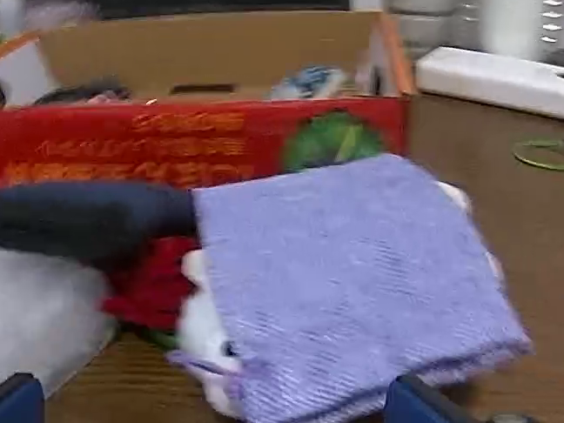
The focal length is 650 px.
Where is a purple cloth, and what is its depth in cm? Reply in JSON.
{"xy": [348, 277], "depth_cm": 20.8}
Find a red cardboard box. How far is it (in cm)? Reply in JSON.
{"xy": [198, 119], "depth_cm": 34.4}
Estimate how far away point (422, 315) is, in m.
0.188
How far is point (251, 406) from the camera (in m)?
0.187
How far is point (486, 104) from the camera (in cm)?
49.3
